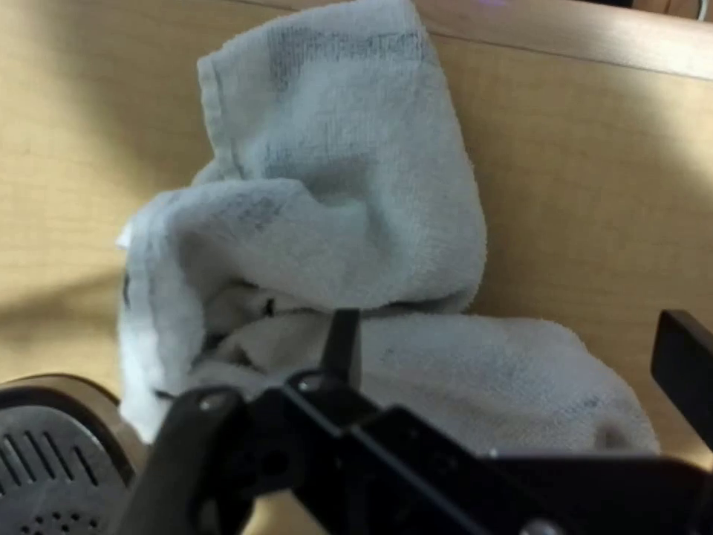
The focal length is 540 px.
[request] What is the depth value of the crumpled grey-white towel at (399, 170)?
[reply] roughly 0.183 metres
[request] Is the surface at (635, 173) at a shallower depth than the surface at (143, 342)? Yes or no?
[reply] no
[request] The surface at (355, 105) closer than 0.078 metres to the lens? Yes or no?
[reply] no
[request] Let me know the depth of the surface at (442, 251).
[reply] roughly 0.181 metres
